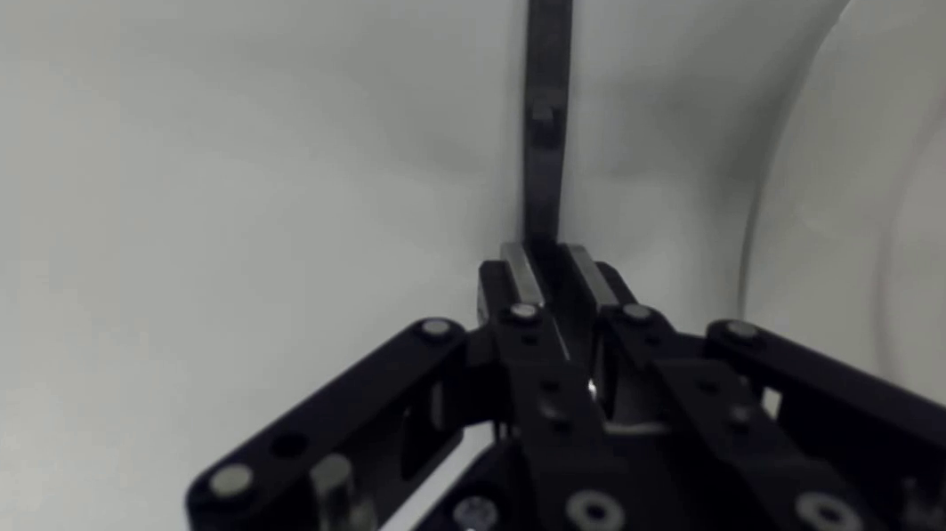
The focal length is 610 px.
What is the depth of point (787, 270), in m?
0.15
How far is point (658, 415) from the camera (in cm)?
10.0
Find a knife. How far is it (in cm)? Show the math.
Location: (549, 51)
Endpoints: (524, 84), (569, 85)
Apparent size = sqrt((569 - 524)**2 + (85 - 84)**2) = 45 px
Real size ~ 1.2 cm
Depth = focal length * real size / apparent size = 610 * 1.2 / 45 = 16.3 cm
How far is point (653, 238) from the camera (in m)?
0.17
